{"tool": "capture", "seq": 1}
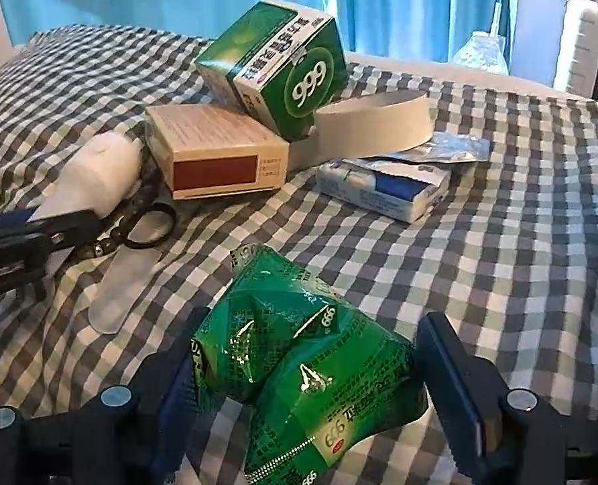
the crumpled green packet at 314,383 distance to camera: 0.092 meters
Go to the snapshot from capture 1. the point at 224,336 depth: 0.104 meters
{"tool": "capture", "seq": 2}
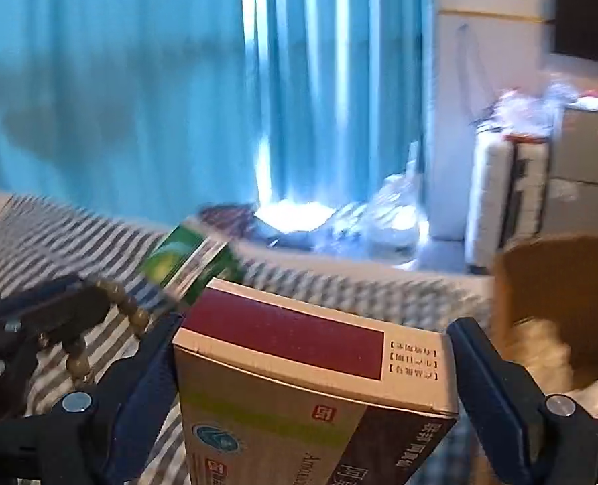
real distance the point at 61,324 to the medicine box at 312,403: 0.109 meters
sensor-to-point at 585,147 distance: 1.301 meters
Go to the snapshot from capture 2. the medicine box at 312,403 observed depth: 0.091 meters
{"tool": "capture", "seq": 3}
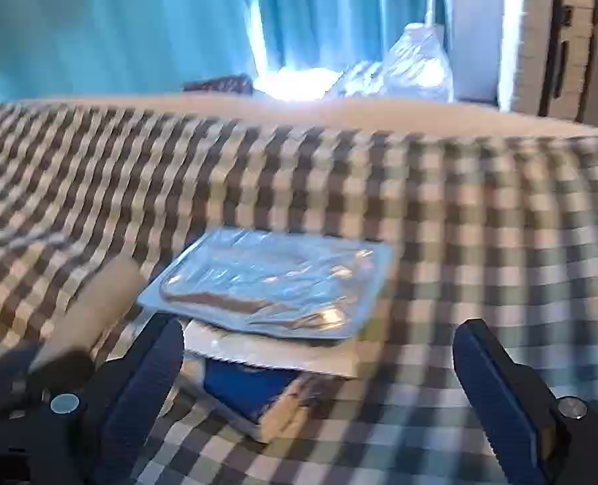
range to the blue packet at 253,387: 0.132 meters
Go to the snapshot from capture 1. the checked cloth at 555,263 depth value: 0.173 meters
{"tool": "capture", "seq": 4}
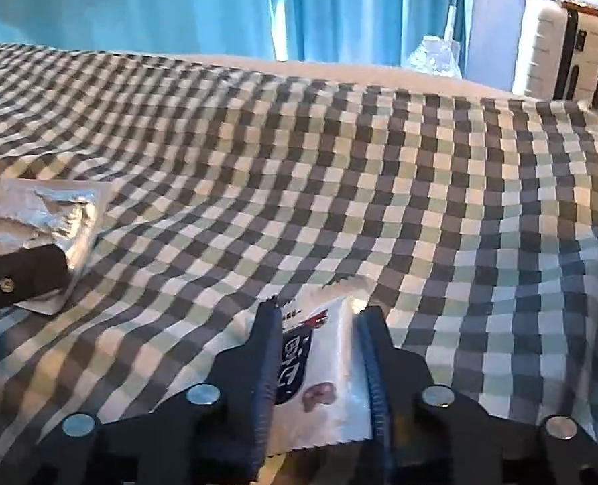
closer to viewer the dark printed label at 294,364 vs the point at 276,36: the dark printed label at 294,364
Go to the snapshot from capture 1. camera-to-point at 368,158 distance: 0.256 meters
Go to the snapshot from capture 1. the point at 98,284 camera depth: 0.216 meters
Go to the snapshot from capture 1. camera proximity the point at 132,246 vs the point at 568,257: the point at 568,257
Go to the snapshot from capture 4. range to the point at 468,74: 1.626 meters
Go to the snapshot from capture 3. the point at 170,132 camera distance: 0.258 meters
